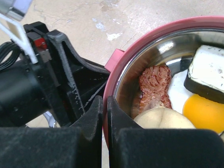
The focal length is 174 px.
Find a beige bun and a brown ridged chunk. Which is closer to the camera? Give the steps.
Beige bun: pixel (163, 120), depth ~ 13.6 cm
Brown ridged chunk: pixel (153, 85), depth ~ 15.8 cm
Comparison: 13.6 < 15.8
Closer to the camera: beige bun
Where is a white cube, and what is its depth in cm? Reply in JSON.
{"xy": [219, 70], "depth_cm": 14.0}
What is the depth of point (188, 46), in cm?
14.8
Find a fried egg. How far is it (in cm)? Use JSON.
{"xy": [210, 110], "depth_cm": 14.7}
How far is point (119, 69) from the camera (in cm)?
14.0
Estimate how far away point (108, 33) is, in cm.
33.1
